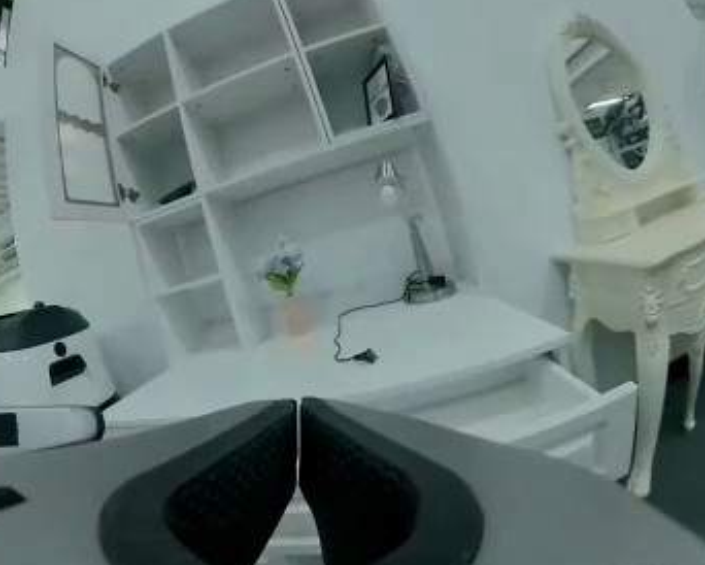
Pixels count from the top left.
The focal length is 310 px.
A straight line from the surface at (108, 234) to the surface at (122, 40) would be 94 cm long.
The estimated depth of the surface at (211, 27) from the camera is 82 cm.
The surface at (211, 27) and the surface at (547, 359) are 137 cm apart.
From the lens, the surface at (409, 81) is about 77 cm away.
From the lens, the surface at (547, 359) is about 53 cm away.
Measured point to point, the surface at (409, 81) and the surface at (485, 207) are 51 cm apart.
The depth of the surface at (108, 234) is 110 cm.
